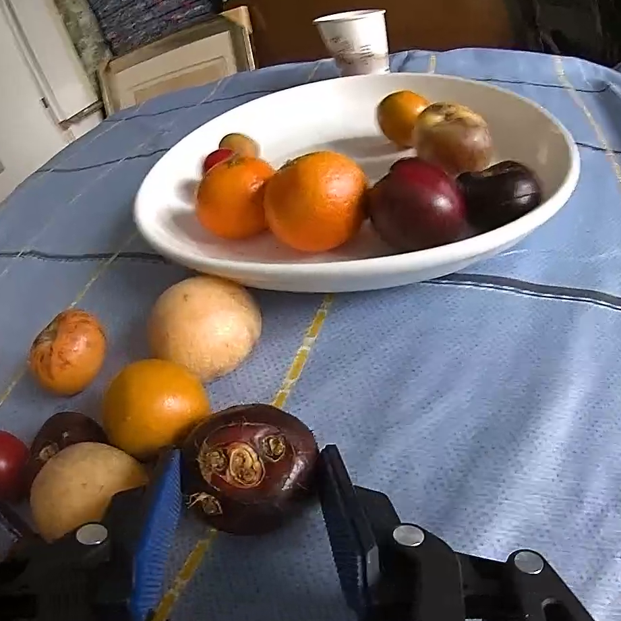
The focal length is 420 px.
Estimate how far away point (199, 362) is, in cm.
15.4
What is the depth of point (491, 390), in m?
0.13
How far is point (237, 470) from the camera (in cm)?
11.1
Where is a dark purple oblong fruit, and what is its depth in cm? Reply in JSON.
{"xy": [247, 459], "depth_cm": 11.3}
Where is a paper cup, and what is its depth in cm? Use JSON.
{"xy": [356, 36], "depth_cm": 31.8}
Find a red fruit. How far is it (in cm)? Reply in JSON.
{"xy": [0, 456], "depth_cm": 15.1}
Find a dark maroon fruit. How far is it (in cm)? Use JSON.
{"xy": [416, 207], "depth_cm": 14.4}
